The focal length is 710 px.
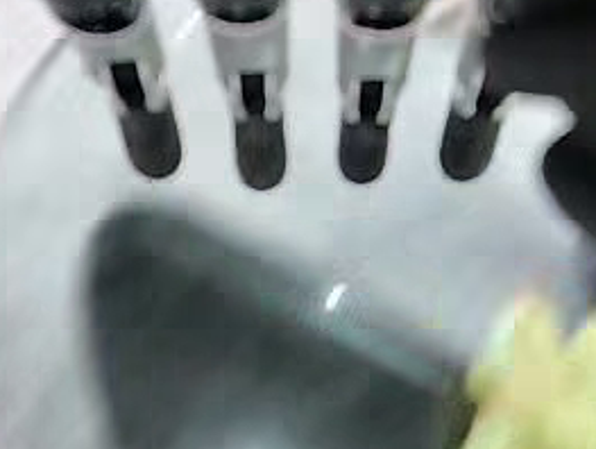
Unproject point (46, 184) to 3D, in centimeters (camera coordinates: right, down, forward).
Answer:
(-11.0, -1.6, 32.1)

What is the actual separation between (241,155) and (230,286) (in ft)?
0.50

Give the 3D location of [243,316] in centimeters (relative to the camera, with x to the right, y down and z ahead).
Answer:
(-2.2, 3.7, 28.7)

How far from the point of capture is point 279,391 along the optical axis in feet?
0.87

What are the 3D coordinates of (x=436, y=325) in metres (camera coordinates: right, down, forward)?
(0.060, 0.043, 0.298)

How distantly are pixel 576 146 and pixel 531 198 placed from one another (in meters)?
0.31

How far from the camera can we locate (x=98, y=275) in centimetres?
29.9

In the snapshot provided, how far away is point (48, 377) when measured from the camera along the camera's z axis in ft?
0.89

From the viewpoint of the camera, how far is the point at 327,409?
262 mm

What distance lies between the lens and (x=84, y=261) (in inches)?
11.90

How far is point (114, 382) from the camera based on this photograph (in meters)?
0.27

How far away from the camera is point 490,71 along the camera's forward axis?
0.07m

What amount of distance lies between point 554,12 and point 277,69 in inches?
3.19

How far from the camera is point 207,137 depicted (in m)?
0.35

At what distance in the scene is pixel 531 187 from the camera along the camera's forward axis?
36.0 centimetres

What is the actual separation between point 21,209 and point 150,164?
18.3 cm

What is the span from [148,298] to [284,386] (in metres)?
0.07
